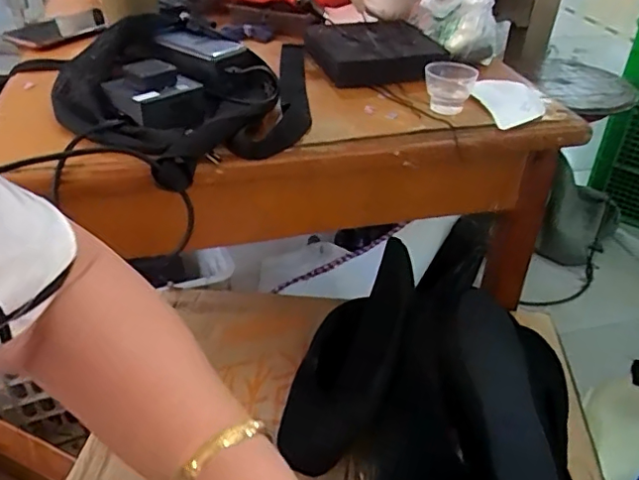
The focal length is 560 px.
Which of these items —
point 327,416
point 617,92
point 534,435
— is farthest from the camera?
point 617,92

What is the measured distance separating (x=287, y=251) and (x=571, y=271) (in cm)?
64.4

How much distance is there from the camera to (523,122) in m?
0.593

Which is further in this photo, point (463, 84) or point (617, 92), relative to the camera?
point (617, 92)

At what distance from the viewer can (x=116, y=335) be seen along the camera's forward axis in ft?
0.984

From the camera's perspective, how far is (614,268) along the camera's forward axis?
129.6 centimetres

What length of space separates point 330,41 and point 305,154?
0.239 metres

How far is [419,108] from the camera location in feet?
1.984

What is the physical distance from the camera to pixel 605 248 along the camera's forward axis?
1.320m

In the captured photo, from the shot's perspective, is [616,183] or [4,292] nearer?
[4,292]

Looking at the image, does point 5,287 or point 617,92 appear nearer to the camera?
point 5,287

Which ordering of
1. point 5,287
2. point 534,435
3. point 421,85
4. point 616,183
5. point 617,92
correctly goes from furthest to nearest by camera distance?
point 616,183 → point 617,92 → point 421,85 → point 534,435 → point 5,287

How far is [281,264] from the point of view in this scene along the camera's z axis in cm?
121.9

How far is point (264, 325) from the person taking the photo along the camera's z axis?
746 mm

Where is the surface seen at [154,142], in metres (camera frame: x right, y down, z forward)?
(-0.149, -0.088, 0.516)

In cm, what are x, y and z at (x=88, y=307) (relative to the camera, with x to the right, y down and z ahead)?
(-12.2, 3.6, 30.4)

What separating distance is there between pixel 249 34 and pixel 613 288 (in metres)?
0.958

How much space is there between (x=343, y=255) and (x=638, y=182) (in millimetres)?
791

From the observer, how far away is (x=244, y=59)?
60.4cm

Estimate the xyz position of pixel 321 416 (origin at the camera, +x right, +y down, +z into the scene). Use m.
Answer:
(0.002, 0.178, 0.568)

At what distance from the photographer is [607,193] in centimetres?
136.3

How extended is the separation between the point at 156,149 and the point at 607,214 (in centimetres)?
118.0

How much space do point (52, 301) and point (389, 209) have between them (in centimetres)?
38.8
